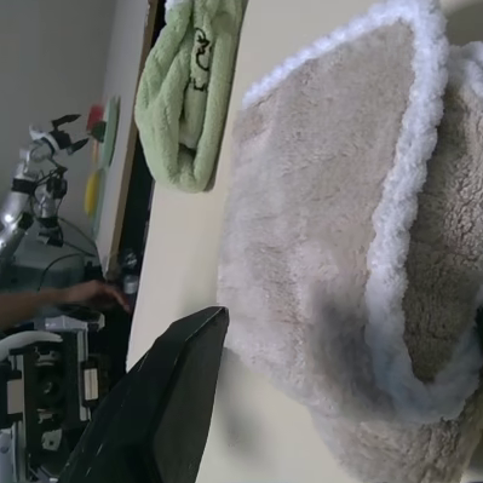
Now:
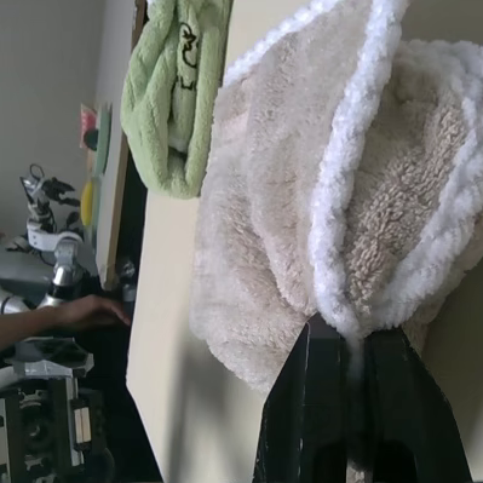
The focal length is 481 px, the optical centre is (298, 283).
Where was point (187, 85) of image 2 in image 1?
[199, 86]
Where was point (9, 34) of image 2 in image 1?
[20, 24]
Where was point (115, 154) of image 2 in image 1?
[122, 146]
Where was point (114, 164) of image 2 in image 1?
[121, 156]
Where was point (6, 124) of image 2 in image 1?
[14, 112]
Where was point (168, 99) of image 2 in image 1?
[181, 99]
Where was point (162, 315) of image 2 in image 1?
[165, 303]
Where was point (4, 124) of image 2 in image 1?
[12, 112]
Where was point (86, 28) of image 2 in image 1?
[97, 21]
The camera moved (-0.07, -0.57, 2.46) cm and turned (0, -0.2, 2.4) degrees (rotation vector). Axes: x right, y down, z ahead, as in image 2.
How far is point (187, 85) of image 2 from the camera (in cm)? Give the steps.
Same point in image 1: (199, 86)
Lens distortion: small
Without the rotation = (199, 86) rotated by (0, 0.2, -2.4) degrees = (193, 90)
Disparity in x = 193 - 187 = 6 px, too small to triangulate
Estimated depth: about 37.1 cm
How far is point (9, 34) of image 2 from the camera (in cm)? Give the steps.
Same point in image 1: (20, 24)
Lens distortion: too large to triangulate
Estimated depth: about 176.5 cm
